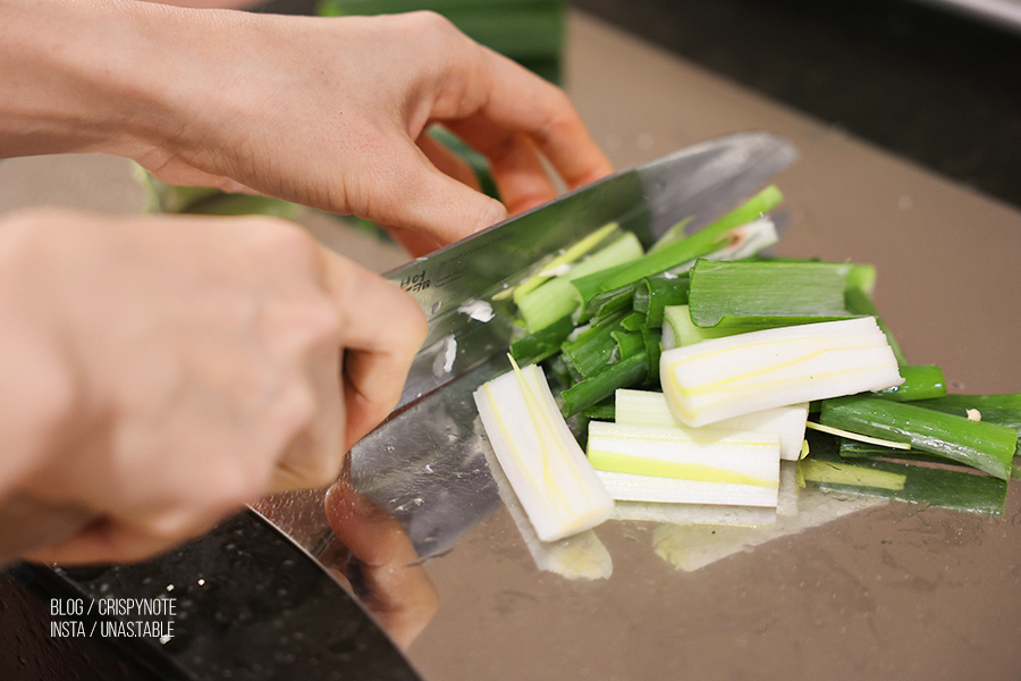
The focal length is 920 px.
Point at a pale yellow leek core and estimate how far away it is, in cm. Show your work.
Location: (540, 455)
Edges: (499, 378), (581, 530)
Span in the image = √((581 − 499)² + (530 − 378)²) = 173 px
Real span ≈ 4.5 cm
Distance = focal length × real span ÷ span in the image = 920 × 4.5 ÷ 173 = 23.9 cm
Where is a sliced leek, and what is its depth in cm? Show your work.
Location: (776, 369)
Edges: (663, 387), (889, 351)
Span in the image = √((889 − 663)² + (387 − 351)²) = 229 px
Real span ≈ 6.0 cm
Distance = focal length × real span ÷ span in the image = 920 × 6.0 ÷ 229 = 24.1 cm
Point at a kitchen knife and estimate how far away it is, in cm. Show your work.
Location: (481, 336)
Edges: (304, 545), (753, 132)
Span in the image = √((753 − 304)² + (545 − 132)²) = 610 px
Real span ≈ 17.9 cm
Distance = focal length × real span ÷ span in the image = 920 × 17.9 ÷ 610 = 27.0 cm
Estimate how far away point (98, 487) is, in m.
0.17
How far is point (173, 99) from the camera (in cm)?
25.8
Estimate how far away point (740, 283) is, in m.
0.25
